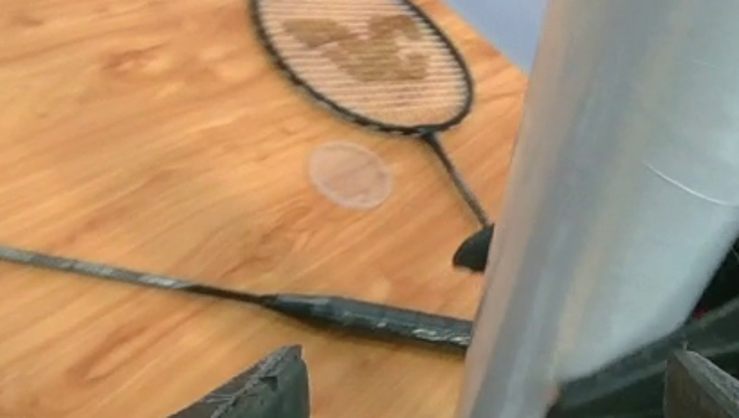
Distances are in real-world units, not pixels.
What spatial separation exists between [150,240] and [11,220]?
0.256 feet

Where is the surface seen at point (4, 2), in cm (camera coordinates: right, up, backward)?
(-26.0, 14.7, -62.3)

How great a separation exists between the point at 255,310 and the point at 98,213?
11.6cm

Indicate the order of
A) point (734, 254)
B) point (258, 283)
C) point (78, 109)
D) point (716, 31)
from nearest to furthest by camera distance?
point (716, 31), point (734, 254), point (258, 283), point (78, 109)

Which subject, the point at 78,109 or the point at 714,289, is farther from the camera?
the point at 78,109

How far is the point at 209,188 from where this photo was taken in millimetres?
573

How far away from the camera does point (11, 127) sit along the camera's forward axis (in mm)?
551

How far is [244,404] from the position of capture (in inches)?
4.43

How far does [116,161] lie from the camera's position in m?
0.562

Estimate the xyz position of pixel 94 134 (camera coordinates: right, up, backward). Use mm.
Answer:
(-184, 49, -571)

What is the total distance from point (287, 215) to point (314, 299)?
3.48 inches

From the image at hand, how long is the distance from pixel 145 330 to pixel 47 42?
251 millimetres

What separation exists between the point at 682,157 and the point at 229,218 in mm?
430

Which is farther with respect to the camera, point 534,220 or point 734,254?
point 734,254

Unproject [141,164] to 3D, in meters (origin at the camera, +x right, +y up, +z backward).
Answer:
(-0.153, 0.029, -0.567)

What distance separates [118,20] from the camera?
65.3 centimetres

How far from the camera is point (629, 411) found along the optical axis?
0.228 metres

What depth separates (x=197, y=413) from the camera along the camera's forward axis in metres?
0.110

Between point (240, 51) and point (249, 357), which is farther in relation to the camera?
point (240, 51)

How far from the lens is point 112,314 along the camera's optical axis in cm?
48.4

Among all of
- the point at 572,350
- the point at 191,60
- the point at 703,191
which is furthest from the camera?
the point at 191,60

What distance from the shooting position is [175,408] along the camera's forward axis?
0.457 metres

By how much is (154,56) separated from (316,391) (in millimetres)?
302
